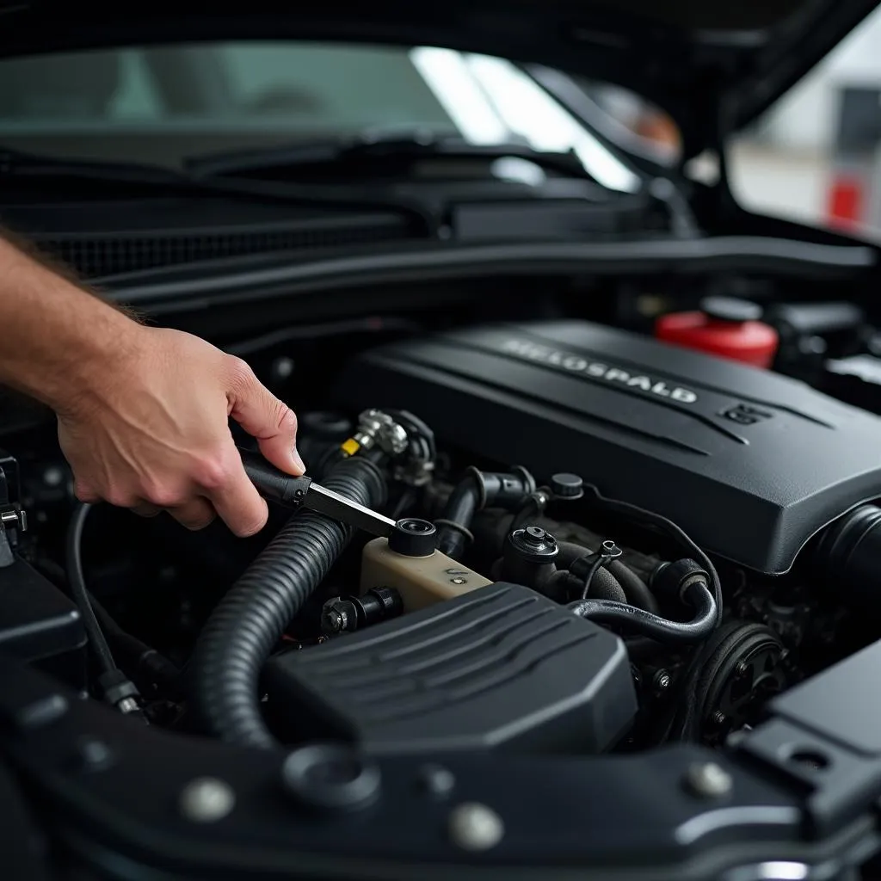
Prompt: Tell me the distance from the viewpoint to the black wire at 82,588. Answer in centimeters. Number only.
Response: 133.4

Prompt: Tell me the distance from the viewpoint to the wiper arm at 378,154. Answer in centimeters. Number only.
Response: 190.3

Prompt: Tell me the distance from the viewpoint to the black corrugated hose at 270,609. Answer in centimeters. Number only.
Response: 123.8

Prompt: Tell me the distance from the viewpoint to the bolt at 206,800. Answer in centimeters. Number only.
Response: 98.9

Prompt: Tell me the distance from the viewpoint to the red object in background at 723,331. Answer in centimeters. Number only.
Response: 179.3

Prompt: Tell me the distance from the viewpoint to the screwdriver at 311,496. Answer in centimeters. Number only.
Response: 133.6

